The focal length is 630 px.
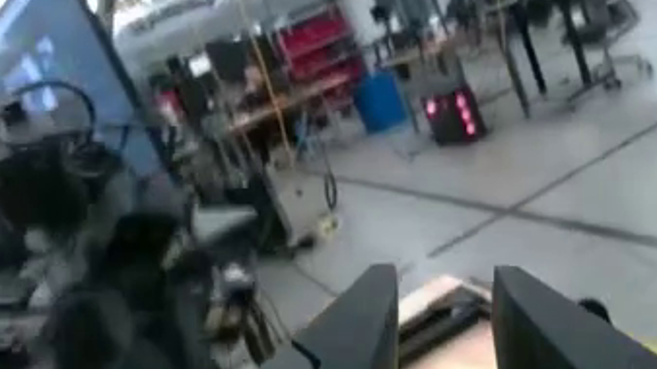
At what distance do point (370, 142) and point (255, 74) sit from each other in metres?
1.672

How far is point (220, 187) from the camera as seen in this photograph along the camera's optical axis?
4.717 metres

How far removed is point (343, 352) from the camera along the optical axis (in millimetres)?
73

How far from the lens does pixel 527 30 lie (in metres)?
5.535

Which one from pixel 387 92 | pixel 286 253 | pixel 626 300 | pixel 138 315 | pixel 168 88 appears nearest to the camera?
pixel 138 315

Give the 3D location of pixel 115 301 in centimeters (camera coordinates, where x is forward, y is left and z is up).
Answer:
(39.6, 12.8, -7.1)

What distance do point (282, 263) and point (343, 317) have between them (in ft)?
14.009

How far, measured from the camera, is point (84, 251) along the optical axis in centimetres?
41.9

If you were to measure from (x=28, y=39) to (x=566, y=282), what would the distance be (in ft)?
7.196

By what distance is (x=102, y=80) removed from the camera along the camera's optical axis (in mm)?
1068

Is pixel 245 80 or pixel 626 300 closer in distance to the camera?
pixel 626 300

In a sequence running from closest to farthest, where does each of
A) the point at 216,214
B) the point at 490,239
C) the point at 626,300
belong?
the point at 216,214
the point at 626,300
the point at 490,239

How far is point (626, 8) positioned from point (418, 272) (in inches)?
148.03

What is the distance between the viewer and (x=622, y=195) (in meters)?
3.149

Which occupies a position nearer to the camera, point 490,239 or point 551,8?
point 490,239

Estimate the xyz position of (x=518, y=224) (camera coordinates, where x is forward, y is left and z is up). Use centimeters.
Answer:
(336.1, -103.4, -21.6)

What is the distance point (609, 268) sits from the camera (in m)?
2.546

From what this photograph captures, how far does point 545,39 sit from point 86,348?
6.318 m

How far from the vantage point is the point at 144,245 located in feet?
1.435

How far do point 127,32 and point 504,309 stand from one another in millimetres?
5476

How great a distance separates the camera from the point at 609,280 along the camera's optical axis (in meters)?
2.466

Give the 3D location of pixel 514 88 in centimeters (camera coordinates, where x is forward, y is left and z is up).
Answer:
(568.5, -171.5, 88.8)
